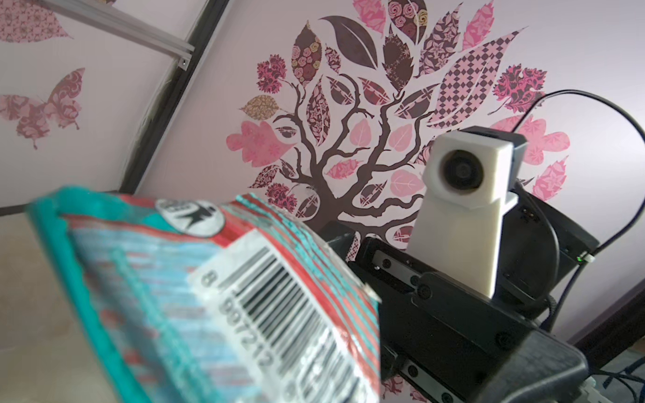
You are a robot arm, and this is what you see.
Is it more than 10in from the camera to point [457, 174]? no
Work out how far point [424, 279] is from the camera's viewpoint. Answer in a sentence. The camera sees point [424, 279] at a depth of 7.4in.
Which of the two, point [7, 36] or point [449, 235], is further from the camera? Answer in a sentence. When point [7, 36] and point [449, 235] are compared by camera distance, the farther is point [7, 36].
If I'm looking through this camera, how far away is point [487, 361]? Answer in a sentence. The z-distance from the camera to point [487, 361] is 6.8in.
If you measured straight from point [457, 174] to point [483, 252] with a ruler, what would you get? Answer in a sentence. The actual distance between point [457, 174] and point [483, 252] is close to 1.7in.
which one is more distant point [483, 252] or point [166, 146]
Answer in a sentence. Measured from the camera, the farther of point [483, 252] and point [166, 146] is point [166, 146].
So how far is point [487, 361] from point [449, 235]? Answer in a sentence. A straight line from point [487, 361] to point [449, 235] would be 2.4in long.
